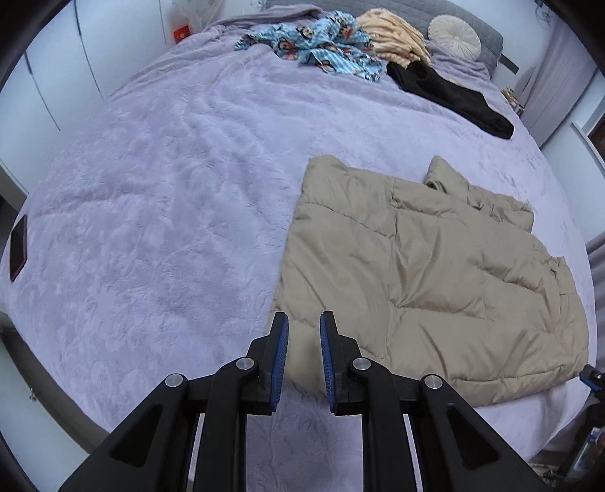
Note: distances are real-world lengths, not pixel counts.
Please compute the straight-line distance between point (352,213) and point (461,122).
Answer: Approximately 60.1 cm
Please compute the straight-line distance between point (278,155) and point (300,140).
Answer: Approximately 5.4 cm
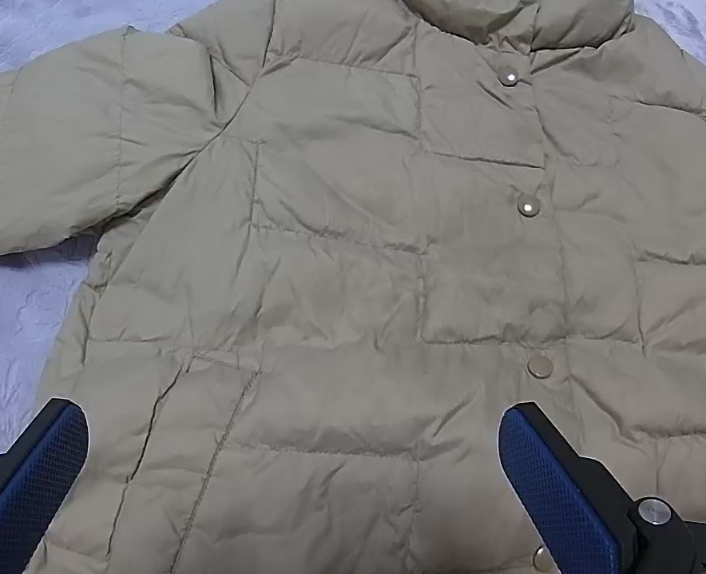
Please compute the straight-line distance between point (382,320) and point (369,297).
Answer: Approximately 1.4 cm
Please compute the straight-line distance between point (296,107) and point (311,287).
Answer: Approximately 11.7 cm
